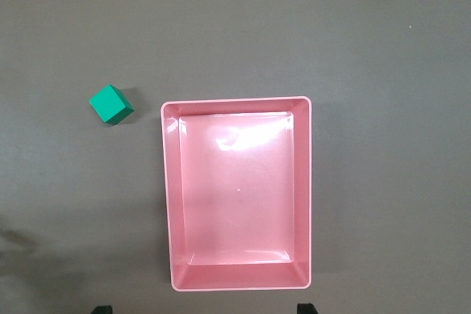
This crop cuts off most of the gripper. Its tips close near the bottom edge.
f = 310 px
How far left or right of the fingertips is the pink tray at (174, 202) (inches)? left by 3.1 in
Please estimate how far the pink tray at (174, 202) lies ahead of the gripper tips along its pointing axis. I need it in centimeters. 40.6 cm
